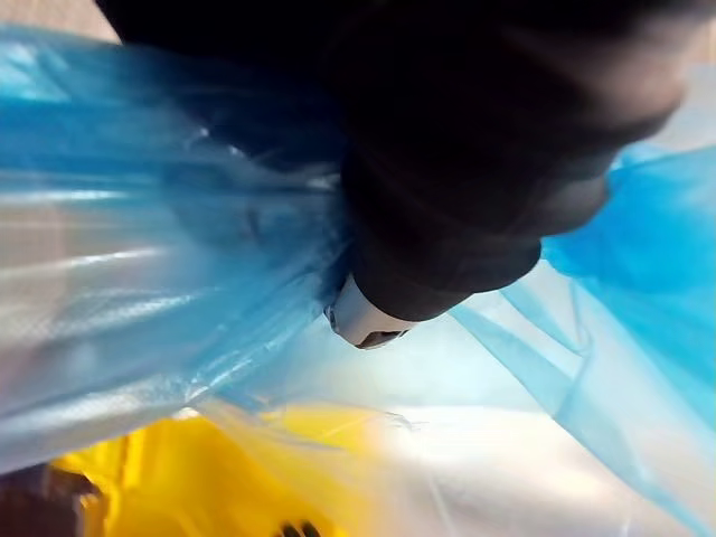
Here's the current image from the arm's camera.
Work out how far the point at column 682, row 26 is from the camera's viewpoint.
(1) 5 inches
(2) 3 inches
2
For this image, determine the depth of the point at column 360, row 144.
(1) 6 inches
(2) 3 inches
2
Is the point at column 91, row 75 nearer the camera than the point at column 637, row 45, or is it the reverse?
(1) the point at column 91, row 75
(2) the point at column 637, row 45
2
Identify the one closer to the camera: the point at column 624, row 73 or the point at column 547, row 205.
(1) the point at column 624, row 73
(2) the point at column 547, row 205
1
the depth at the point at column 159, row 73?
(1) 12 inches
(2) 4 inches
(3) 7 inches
2
